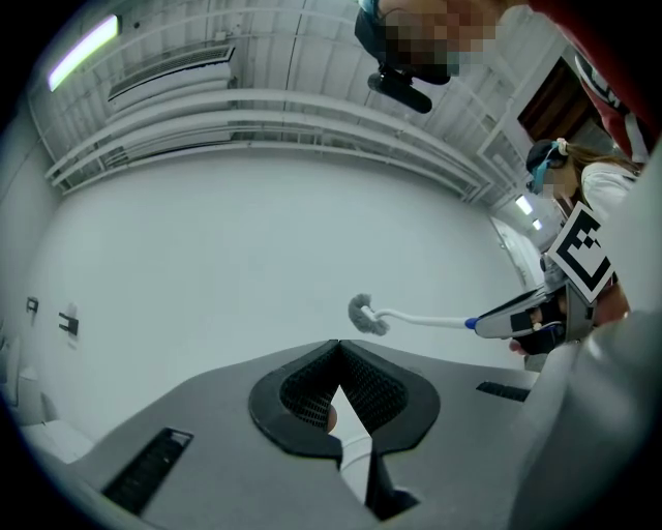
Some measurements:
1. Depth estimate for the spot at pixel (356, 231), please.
883 mm
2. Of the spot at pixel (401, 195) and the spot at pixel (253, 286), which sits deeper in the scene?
The spot at pixel (401, 195)
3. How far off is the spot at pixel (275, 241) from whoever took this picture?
724 mm
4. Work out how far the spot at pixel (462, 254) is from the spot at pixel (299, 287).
1315 mm
